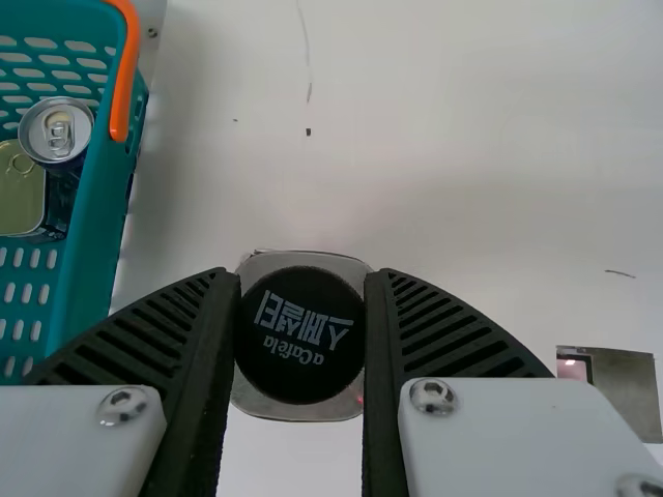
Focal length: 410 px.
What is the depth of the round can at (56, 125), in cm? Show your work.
Physical size ≈ 5.7 cm
Edge pixels: (43, 167), (65, 97)
Apparent size = √((65 - 43)² + (167 - 97)²) = 73 px
Depth = focal length · physical size / apparent size = 410 · 5.7 / 73 = 32.0 cm
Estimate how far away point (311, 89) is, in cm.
32.9
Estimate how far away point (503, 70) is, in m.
0.34
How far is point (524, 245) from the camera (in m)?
0.30
